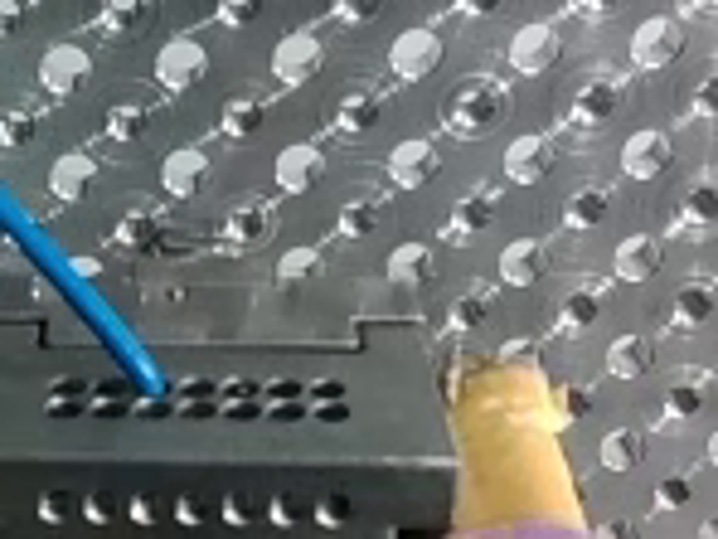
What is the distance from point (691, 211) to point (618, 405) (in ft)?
0.13

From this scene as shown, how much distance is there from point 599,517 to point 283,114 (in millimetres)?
105

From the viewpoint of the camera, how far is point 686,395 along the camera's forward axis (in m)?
0.29

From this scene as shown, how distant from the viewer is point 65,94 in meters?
0.25

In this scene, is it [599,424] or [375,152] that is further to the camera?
[599,424]

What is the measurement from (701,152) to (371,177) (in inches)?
2.24

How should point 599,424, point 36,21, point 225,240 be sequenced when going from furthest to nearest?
point 599,424, point 225,240, point 36,21

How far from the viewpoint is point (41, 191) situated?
253 millimetres

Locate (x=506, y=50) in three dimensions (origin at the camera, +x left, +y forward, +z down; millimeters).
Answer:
(-25, 253, -37)

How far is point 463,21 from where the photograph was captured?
0.25 meters

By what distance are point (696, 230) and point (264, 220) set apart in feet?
0.25

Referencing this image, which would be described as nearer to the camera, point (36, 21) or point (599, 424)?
point (36, 21)

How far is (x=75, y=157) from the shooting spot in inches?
9.90

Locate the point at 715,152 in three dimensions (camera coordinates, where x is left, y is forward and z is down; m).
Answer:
(-0.061, 0.265, -0.020)

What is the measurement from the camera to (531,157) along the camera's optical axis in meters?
0.26

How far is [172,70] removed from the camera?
24.7cm

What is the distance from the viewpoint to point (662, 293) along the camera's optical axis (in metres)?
0.28

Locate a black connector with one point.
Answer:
(191,439)
